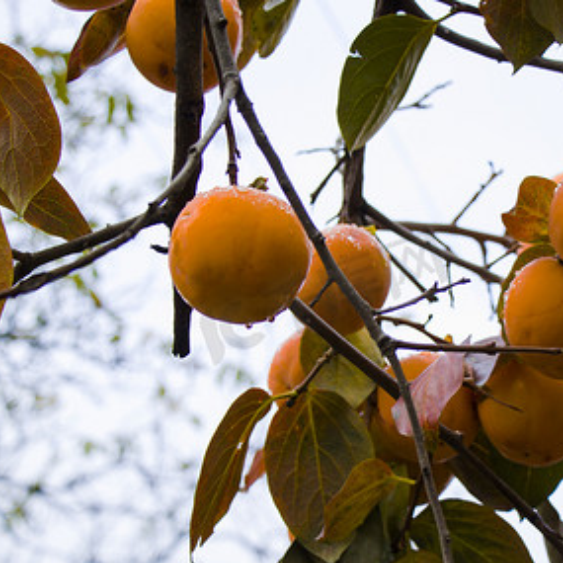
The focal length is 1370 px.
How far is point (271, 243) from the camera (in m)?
0.624
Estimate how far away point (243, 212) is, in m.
0.628
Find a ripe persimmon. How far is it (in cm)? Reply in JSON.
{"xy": [238, 253], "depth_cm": 61.9}
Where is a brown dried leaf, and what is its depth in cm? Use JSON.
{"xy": [8, 117], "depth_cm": 68.8}
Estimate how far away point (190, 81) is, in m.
0.694
